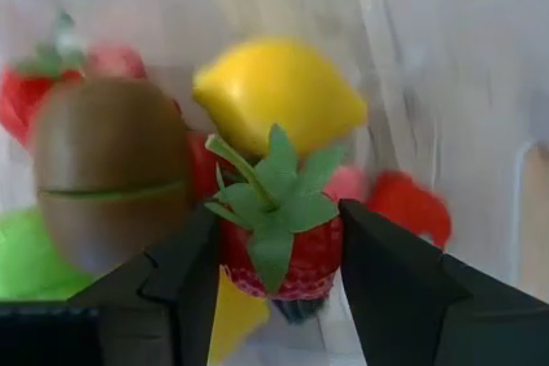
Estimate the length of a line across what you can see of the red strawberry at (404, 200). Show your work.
Real span ~ 3.0 cm
Endpoints: (374, 184), (450, 225)
Span in pixels = sqrt((450 - 374)**2 + (225 - 184)**2) = 86 px
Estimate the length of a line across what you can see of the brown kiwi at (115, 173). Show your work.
Real span ~ 4.5 cm
Endpoints: (37, 185), (190, 163)
Span in pixels = sqrt((190 - 37)**2 + (185 - 163)**2) = 155 px
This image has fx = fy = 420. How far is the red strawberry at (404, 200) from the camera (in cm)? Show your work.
Distance from the camera = focal length * real span / span in pixels = 420 * 3.0 / 86 = 14.7 cm
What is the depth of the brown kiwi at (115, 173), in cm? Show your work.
Distance from the camera = focal length * real span / span in pixels = 420 * 4.5 / 155 = 12.2 cm
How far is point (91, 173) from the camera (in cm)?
11.8
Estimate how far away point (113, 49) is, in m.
0.17
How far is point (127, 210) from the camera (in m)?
0.12
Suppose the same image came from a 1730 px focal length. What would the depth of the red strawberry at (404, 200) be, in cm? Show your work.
Distance from the camera = focal length * real span / span in pixels = 1730 * 3.0 / 86 = 60.3 cm
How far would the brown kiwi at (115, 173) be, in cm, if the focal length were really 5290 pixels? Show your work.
Distance from the camera = focal length * real span / span in pixels = 5290 * 4.5 / 155 = 153.6 cm
